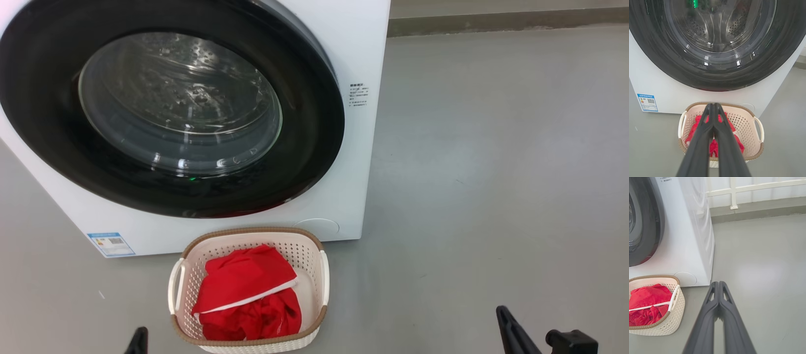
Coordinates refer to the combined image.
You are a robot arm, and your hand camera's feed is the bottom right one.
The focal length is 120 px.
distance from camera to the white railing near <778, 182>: 1.051 m
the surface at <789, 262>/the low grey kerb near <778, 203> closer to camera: The surface at <789, 262>
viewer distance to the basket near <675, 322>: 0.443 m
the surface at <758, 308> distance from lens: 0.493 m
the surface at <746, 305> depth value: 0.507 m
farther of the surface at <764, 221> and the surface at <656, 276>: The surface at <764, 221>
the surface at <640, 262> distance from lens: 0.465 m
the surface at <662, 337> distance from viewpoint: 0.463 m
